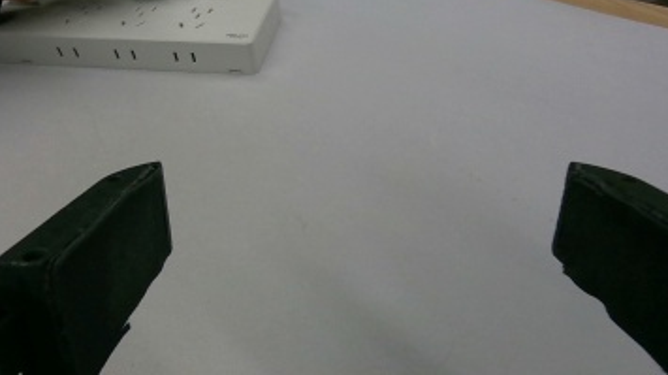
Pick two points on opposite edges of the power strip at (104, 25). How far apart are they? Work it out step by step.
Physical span ≈ 19.8 cm
Endpoints: (3, 22), (275, 31)
Apparent span = √((275 - 3)² + (31 - 22)²) = 272 px
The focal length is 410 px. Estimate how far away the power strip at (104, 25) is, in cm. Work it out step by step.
Depth = focal length · physical span / apparent span = 410 · 19.8 / 272 = 29.8 cm
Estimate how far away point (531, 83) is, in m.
0.264
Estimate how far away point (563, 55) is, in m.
0.287
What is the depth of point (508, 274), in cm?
16.8
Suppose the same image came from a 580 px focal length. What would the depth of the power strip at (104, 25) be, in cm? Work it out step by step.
Depth = focal length · physical span / apparent span = 580 · 19.8 / 272 = 42.2 cm
